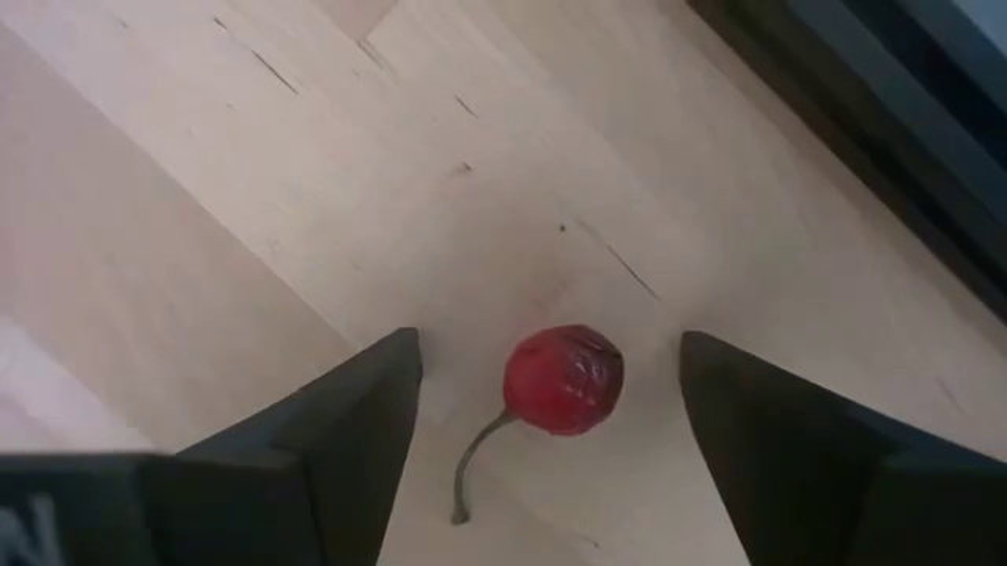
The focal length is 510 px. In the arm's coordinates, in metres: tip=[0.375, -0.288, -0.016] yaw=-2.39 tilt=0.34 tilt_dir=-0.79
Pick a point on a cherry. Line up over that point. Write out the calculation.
Cherry: pixel (562, 379)
Spot straight below the gripper: (554, 371)
Offset right in the image ≈ 0.000 m
Offset up in the image ≈ 0.001 m
Image right, in the arm's axes = (cos(yaw), sin(yaw)) = (cos(-2.39), sin(-2.39)) = (-0.731, -0.683)
Image up, in the arm's axes = (-sin(yaw), cos(yaw)) = (0.683, -0.731)
Move = offset right * image right + offset up * image up = 0.000 * (-0.731, -0.683) + 0.001 * (0.683, -0.731) = (0.001, -0.001) m
New position = tip + move = (0.375, -0.288) + (0.001, -0.001) = (0.376, -0.289) m
Distance to move = sqrt(0.001^2 + (-0.001)^2) = 0.001 m
Lined up before the move (within 0.02 m)? 0.001 < 0.02, so yes
